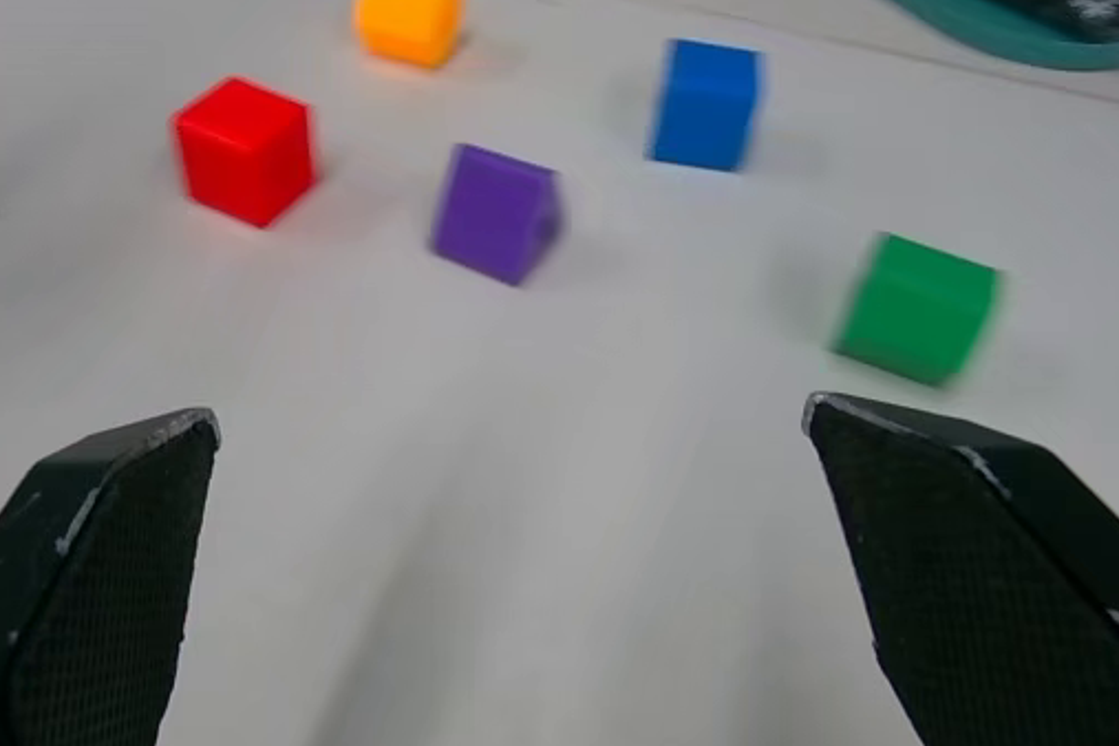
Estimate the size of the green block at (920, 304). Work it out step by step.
Physical size ≈ 3.2 cm
Edges: (896, 373), (941, 249)
Size in pixels = √((941 - 896)² + (373 - 249)²) = 132 px
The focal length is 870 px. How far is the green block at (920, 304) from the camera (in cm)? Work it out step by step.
Distance = focal length · physical size / size in pixels = 870 · 3.2 / 132 = 21.1 cm
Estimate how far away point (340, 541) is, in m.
0.184
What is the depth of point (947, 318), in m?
0.206
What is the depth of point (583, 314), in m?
0.232
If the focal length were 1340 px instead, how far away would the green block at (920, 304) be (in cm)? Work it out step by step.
Distance = focal length · physical size / size in pixels = 1340 · 3.2 / 132 = 32.5 cm
